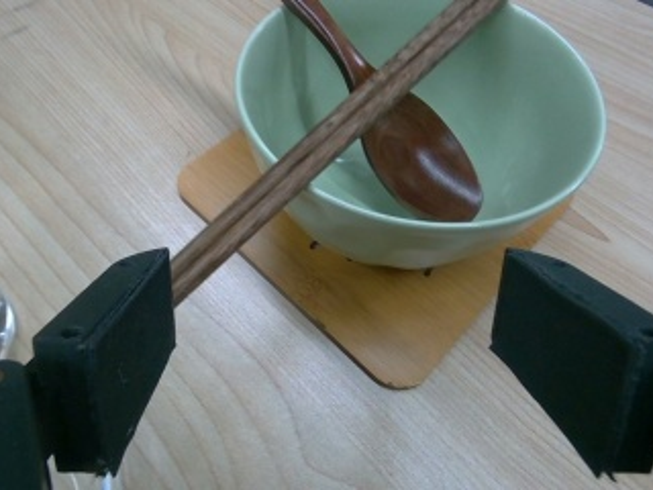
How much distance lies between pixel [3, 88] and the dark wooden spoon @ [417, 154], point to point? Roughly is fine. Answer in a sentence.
The distance of pixel [3, 88] from the dark wooden spoon @ [417, 154] is about 223 millimeters.
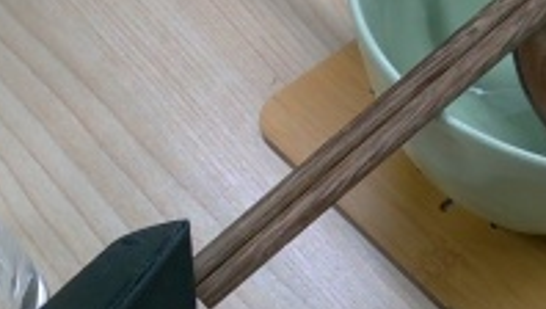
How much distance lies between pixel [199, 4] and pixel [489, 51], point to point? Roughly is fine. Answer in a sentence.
The distance of pixel [199, 4] from pixel [489, 51] is about 154 millimeters.
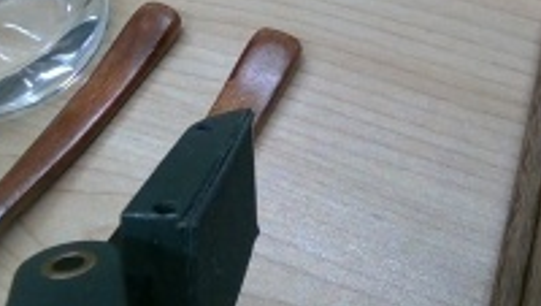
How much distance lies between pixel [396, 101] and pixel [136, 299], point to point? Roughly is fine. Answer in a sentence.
The distance of pixel [396, 101] from pixel [136, 299] is about 110 millimeters.
